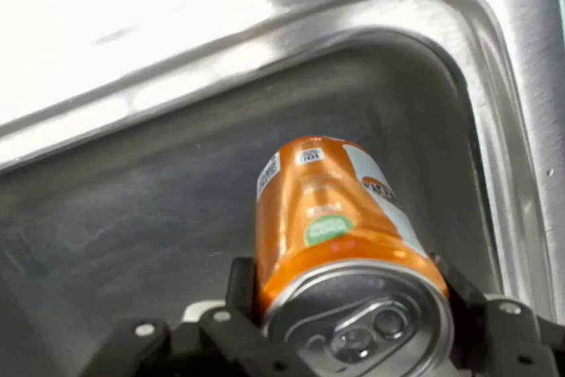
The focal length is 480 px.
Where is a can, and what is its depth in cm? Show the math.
Position in the image: (351, 299)
Opposite edges: (256, 262), (434, 262)
Size in pixels = 434 − 256 = 178 px
True size ≈ 5.3 cm
Depth = focal length × true size ÷ size in pixels = 480 × 5.3 ÷ 178 = 14.3 cm
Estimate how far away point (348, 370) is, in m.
0.146
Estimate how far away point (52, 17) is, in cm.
23.5
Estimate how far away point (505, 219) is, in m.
0.272
